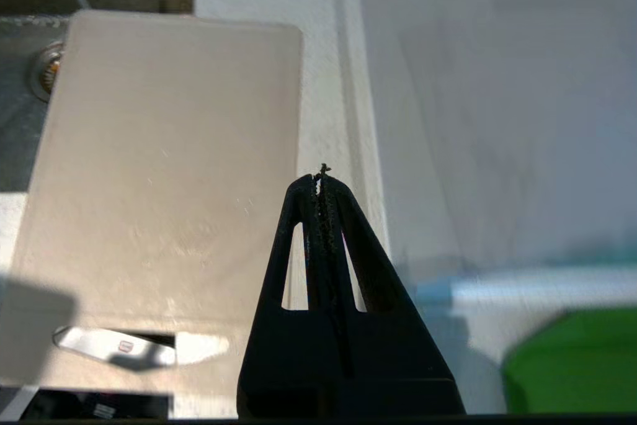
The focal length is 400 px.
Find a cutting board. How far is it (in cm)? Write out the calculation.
Location: (164, 172)
Edge pixels: (112, 389), (201, 19)
Span in the image = sqrt((201 - 112)**2 + (389 - 19)**2) = 381 px
Physical span ~ 37.1 cm
Distance from the camera = focal length * physical span / span in the image = 400 * 37.1 / 381 = 39.0 cm
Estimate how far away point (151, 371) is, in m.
0.342
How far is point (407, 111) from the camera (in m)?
0.405
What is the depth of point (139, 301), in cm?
35.4
